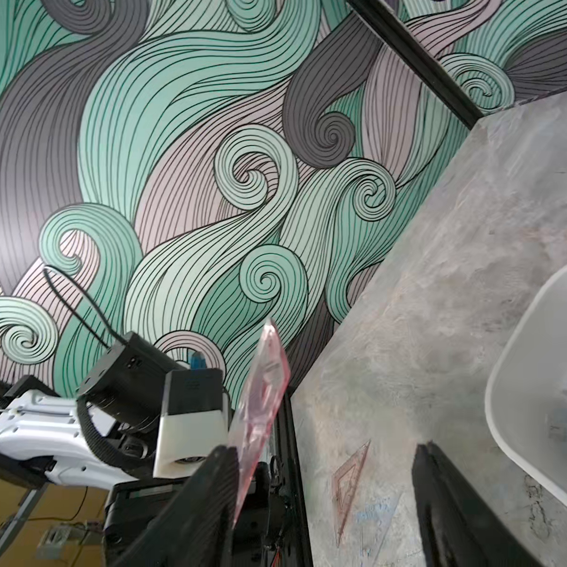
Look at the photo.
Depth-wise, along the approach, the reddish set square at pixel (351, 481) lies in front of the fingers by 216mm.
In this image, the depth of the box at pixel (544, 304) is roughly 268mm.
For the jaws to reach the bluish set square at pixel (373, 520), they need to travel 62mm to the right, 317mm down and 156mm forward.
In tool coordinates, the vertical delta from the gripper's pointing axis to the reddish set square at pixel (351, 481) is 342mm down.
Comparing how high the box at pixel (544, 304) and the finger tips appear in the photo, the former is higher.
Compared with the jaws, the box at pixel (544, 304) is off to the right.
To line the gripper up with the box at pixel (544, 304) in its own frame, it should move 187mm to the right and 49mm down.
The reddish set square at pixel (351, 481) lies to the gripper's right.
